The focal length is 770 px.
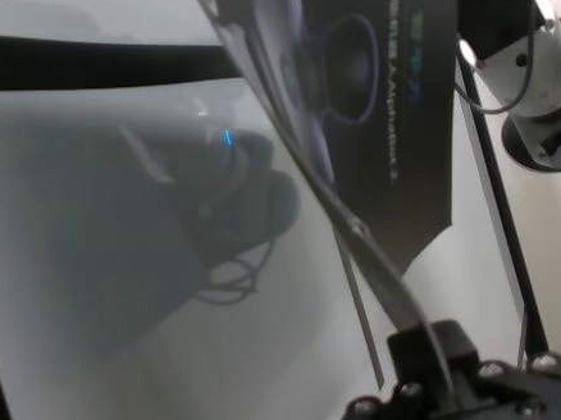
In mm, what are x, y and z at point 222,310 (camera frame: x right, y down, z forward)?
(-23, 40, 302)

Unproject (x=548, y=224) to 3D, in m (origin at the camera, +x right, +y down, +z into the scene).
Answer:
(0.551, 0.030, 1.619)

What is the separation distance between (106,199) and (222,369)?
0.087m

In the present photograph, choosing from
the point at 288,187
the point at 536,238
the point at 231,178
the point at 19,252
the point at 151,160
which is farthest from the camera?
the point at 536,238

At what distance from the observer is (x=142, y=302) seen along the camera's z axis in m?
0.250

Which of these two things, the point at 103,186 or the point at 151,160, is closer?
the point at 103,186

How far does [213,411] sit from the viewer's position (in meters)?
0.278

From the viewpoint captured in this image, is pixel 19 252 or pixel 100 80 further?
pixel 100 80

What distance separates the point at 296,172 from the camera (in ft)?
1.384

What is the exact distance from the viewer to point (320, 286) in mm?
418

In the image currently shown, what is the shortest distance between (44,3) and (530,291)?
1308 millimetres

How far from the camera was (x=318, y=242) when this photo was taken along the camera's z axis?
43.1cm

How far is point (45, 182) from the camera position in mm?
216

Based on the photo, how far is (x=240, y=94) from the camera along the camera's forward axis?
37.1 centimetres

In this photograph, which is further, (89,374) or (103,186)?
(103,186)

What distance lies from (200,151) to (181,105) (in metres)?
0.021

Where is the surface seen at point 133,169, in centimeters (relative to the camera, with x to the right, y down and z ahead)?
(-5.1, -1.4, 26.4)

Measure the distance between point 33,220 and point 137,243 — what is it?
0.052 metres

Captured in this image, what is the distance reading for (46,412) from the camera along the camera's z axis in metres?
0.196

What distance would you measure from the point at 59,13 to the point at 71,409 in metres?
0.121

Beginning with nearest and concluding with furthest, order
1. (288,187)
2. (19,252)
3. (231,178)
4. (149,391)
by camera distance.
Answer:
1. (19,252)
2. (149,391)
3. (231,178)
4. (288,187)

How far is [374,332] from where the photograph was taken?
0.486m

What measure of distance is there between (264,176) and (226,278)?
0.264ft
